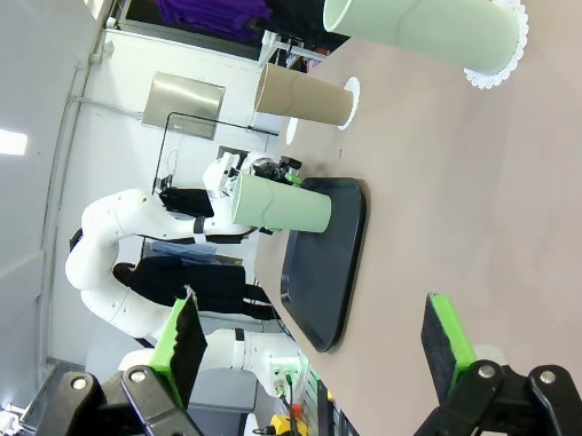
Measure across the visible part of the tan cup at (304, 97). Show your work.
Physical size ≈ 7.3 cm
Endpoints: (300, 118), (309, 76)
Apparent size = √((309 − 300)² + (118 − 76)²) = 43 px
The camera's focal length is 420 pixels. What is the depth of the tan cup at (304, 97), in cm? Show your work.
Depth = focal length × physical size / apparent size = 420 × 7.3 / 43 = 71.3 cm
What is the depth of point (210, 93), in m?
4.39
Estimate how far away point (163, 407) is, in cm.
8.3
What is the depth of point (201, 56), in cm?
440.5
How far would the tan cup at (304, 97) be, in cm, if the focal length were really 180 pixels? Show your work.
Depth = focal length × physical size / apparent size = 180 × 7.3 / 43 = 30.6 cm
